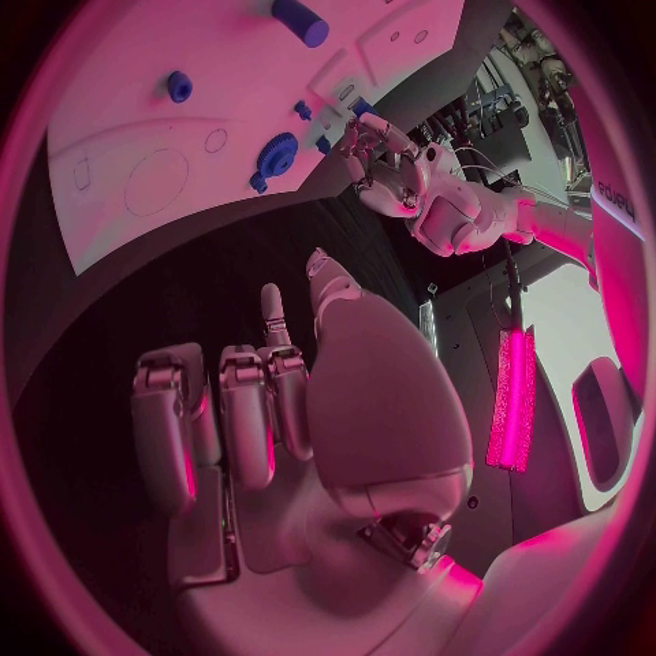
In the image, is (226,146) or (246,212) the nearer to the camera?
(226,146)

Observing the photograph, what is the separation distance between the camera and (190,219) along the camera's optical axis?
0.192 m

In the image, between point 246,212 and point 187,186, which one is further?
point 246,212

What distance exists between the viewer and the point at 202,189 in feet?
0.531

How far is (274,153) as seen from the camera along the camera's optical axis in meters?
0.190

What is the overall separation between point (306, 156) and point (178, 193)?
0.223 meters

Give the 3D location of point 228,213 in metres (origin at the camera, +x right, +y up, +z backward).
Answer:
(-0.156, 0.151, -0.260)

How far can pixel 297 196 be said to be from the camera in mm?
414

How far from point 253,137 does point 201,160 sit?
6.2cm

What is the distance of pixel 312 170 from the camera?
33.0 cm

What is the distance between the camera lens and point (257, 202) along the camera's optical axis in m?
0.304

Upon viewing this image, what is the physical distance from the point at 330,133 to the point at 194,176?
0.227m

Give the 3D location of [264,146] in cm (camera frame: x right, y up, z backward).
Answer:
(-7.3, 18.1, -18.1)

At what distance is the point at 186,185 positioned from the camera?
0.448ft

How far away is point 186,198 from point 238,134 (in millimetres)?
80

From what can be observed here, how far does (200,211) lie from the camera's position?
19.5 centimetres

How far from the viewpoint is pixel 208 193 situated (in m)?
0.175

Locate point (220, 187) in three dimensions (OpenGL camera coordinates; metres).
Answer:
(-0.129, 0.141, -0.185)

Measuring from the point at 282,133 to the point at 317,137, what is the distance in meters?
0.086

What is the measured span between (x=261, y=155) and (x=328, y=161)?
23.4 centimetres
